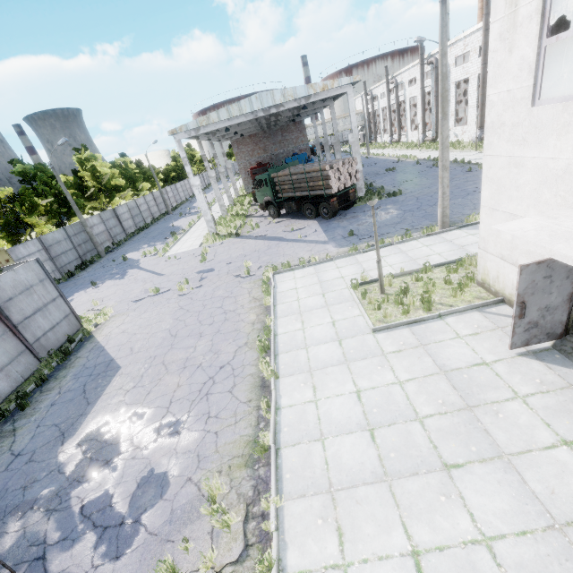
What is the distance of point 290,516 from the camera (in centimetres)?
486

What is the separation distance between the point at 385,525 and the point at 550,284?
18.3 feet

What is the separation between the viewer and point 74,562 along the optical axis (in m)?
5.05

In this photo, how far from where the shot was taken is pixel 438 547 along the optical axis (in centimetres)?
407

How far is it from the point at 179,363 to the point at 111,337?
5025 millimetres

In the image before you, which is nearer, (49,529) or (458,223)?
(49,529)

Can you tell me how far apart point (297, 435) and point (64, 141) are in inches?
1188

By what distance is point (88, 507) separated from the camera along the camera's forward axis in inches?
232

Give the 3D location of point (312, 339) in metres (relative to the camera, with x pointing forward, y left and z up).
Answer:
(8.91, -0.79, -1.66)

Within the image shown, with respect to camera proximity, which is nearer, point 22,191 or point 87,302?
point 87,302

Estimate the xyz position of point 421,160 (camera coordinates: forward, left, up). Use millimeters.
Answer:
(32281, -15182, 14173)

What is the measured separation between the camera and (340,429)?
6031 millimetres

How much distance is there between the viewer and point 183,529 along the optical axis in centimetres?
509

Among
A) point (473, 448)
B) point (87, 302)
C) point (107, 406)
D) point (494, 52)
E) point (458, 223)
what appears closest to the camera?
point (473, 448)

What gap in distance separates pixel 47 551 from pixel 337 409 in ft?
20.0

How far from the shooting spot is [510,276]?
303 inches

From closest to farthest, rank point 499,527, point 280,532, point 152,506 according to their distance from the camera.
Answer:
1. point 499,527
2. point 280,532
3. point 152,506

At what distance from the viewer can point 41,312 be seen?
12.3 meters

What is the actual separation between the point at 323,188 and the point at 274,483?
56.1 ft

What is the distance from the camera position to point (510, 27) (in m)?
5.94

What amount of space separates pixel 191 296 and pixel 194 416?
309 inches

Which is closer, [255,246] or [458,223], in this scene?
[458,223]

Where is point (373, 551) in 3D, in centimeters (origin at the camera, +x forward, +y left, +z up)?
(421, -128, -389)
